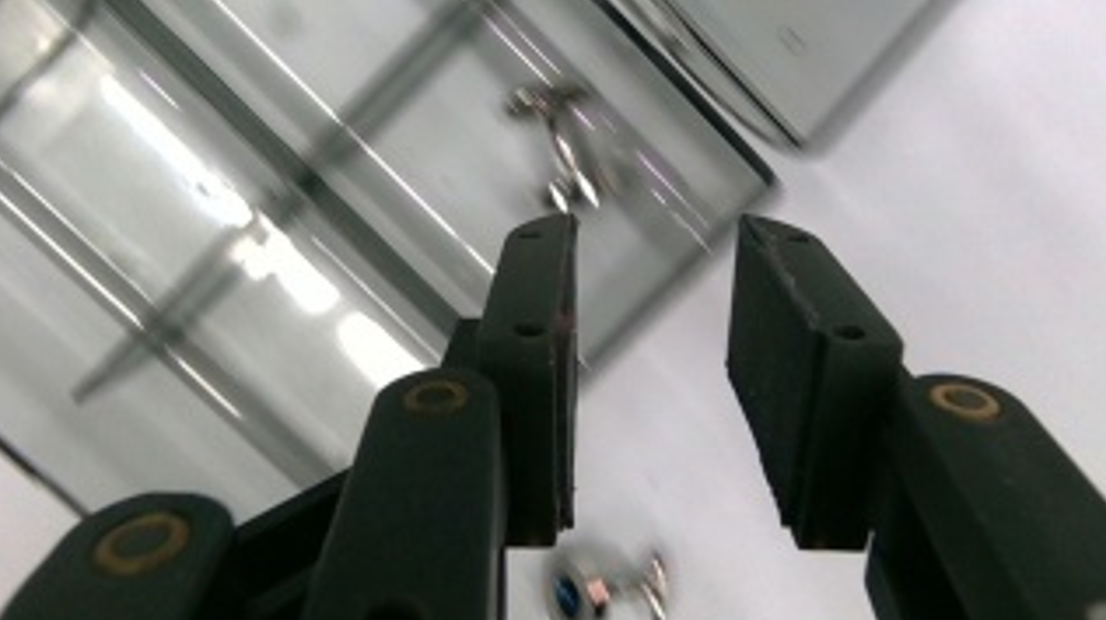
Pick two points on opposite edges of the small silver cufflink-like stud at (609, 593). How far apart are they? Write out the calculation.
True size ≈ 2.8 cm
Endpoints: (547, 593), (666, 593)
Size in pixels = 666 - 547 = 119 px
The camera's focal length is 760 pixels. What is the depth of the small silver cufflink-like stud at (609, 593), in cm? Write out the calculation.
Distance from the camera = focal length × true size / size in pixels = 760 × 2.8 / 119 = 17.9 cm
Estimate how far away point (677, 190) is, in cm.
16.4
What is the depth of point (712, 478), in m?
0.173
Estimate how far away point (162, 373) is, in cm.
16.4
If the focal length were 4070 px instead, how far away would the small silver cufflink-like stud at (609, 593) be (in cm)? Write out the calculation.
Distance from the camera = focal length × true size / size in pixels = 4070 × 2.8 / 119 = 95.8 cm
